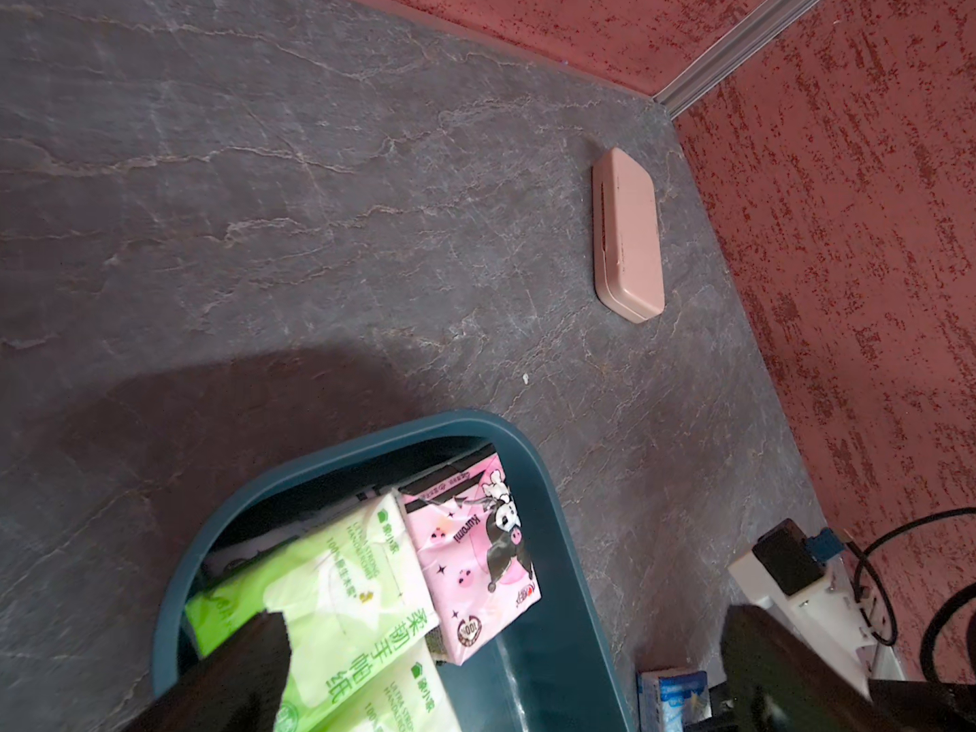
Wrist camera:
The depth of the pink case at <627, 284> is 40.6 centimetres.
